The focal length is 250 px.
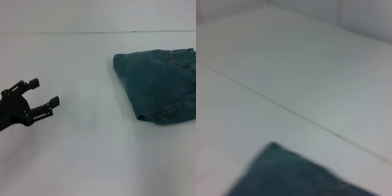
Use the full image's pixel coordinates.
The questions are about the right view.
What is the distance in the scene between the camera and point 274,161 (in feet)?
1.40

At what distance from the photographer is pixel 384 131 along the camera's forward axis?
0.53 m

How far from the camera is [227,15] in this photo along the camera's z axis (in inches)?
41.52

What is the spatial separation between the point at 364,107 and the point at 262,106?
24.1 cm

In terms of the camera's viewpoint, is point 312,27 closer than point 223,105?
No

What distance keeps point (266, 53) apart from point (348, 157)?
0.47 metres

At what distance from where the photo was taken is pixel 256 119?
1.761 ft

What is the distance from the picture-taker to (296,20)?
1.08m

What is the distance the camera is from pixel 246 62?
74.4cm

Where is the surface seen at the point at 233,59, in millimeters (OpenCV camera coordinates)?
(-186, -119, 755)

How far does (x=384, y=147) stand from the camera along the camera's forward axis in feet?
1.60

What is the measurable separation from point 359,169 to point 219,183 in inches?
9.39

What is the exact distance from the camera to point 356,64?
0.77 metres

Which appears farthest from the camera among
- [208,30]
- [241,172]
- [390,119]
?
[208,30]

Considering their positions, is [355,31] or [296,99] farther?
[355,31]

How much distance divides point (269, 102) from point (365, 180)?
0.907 feet

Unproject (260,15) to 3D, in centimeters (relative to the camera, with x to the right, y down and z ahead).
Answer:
(-14.6, -36.0, 108.5)

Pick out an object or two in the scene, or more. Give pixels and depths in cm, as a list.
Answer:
- shorts [291, 176]: 40.6 cm
